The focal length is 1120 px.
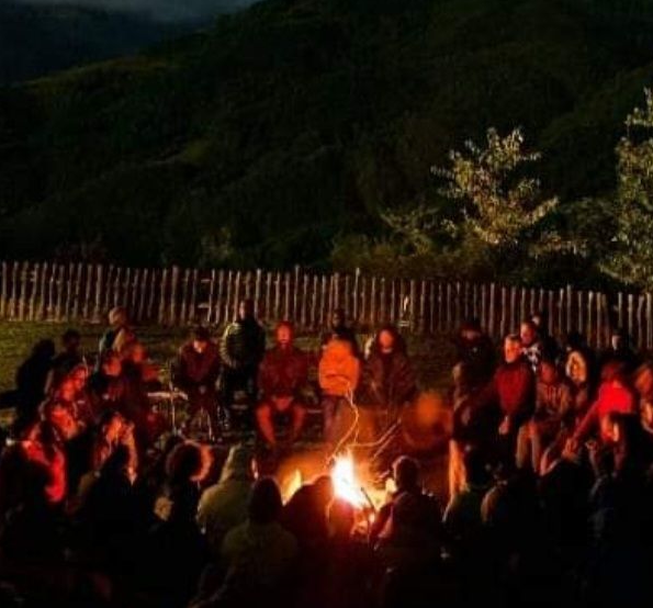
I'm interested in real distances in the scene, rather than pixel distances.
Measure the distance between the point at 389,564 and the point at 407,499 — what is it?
0.39 meters

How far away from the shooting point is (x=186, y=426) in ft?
47.1

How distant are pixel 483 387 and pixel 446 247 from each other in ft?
49.6

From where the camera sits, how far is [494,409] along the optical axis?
10.8 metres

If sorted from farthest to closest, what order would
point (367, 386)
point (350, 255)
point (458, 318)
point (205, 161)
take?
point (205, 161) → point (350, 255) → point (458, 318) → point (367, 386)

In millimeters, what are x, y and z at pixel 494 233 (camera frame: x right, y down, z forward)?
(3819, -1605, 25375)

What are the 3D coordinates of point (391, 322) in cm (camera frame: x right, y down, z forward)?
(128, 36, 2227)

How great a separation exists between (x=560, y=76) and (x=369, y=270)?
57010mm

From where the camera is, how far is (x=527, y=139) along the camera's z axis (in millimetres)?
63918

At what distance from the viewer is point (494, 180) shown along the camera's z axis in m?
25.7

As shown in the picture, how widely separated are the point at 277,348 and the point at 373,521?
560cm

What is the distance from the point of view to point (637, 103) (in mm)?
59996

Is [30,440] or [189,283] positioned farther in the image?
[189,283]

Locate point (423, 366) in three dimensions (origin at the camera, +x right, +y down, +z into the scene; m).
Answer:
(1.65, 1.06, 19.26)

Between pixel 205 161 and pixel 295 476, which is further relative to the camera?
pixel 205 161

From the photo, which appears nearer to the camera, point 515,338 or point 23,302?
point 515,338

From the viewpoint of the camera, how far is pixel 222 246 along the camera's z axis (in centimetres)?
4014

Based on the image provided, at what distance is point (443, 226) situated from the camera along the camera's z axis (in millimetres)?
26476

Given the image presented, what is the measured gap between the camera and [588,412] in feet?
32.9

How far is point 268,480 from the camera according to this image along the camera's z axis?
643 cm

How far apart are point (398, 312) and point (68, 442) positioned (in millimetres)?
14233

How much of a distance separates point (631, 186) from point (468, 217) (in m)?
5.15

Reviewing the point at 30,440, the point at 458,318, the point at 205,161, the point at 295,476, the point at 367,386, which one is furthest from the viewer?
the point at 205,161
